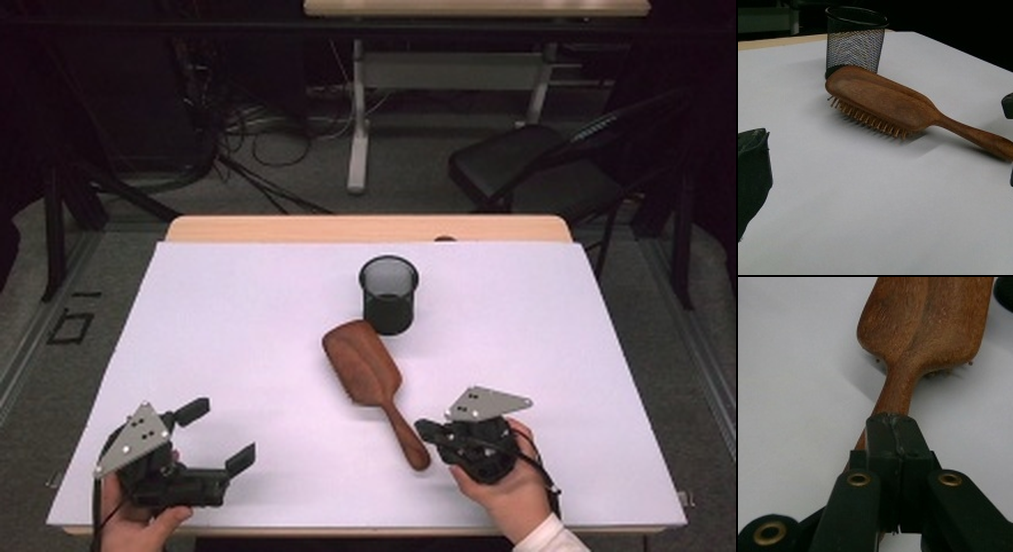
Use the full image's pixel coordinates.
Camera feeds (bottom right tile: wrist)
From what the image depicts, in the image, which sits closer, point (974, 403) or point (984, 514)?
point (984, 514)

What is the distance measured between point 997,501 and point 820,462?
0.328ft

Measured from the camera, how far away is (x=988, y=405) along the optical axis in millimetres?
182

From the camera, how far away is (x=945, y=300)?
0.583 ft

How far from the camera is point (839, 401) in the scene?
19.1 centimetres

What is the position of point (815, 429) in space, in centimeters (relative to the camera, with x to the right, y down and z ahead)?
(-3.9, 1.0, 17.9)

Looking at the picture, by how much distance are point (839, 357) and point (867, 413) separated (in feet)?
0.194

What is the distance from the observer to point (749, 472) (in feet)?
0.535

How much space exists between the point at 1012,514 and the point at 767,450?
0.474 feet

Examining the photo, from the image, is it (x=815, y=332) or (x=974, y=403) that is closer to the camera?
(x=974, y=403)

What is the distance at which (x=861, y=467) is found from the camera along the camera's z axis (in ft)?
0.262

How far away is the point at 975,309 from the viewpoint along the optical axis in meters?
0.178

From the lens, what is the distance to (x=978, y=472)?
156mm

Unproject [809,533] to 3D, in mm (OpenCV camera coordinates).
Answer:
(-14, 25, 58)

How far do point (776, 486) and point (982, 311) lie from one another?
6.60 inches

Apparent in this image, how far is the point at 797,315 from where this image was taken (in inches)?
9.93

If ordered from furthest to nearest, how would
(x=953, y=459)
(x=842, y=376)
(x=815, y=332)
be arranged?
(x=815, y=332) → (x=842, y=376) → (x=953, y=459)
